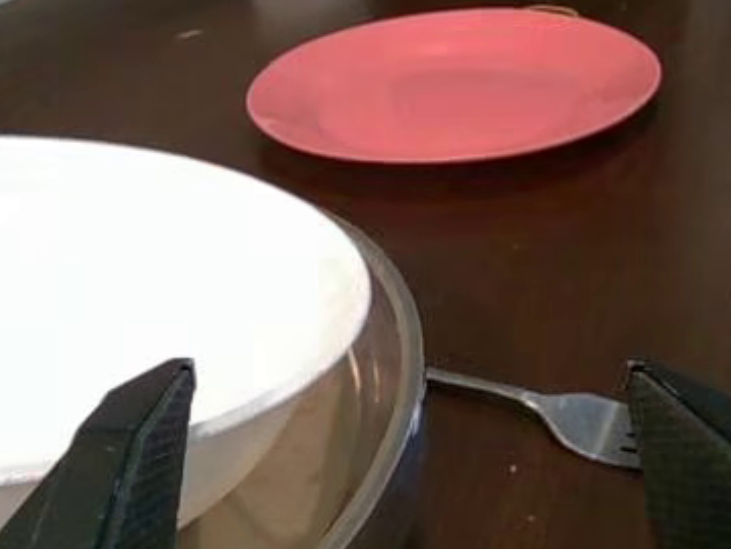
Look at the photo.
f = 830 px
Find the depth of the surface at column 500, row 72.
0.45 metres.
Is the surface at column 376, row 29 more than 0.4 metres from where the picture was taken? Write 1 for yes and 0 for no.
1
Distance of the surface at column 204, row 259 from the lens?
0.20 metres.
Kindly provide the distance between the surface at column 33, row 206 and the surface at column 376, row 29.
0.32 metres.
